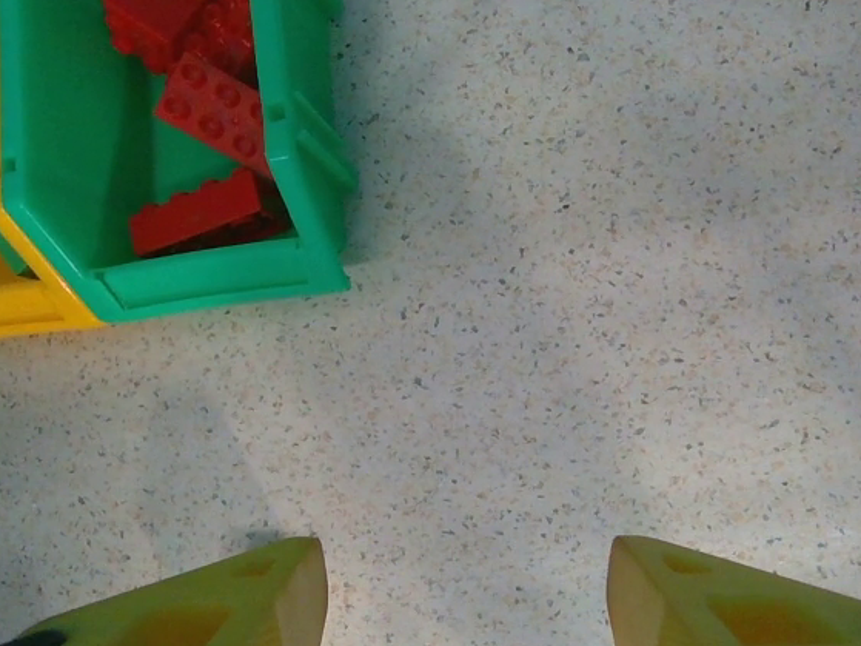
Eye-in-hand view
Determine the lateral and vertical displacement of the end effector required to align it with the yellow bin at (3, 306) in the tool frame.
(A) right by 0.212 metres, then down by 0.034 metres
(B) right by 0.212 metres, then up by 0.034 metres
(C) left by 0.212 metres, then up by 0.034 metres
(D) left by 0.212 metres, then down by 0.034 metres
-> D
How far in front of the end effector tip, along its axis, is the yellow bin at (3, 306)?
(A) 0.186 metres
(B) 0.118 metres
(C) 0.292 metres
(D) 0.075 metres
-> A
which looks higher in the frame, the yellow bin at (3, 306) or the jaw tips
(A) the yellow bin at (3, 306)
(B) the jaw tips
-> A
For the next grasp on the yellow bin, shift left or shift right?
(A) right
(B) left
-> B
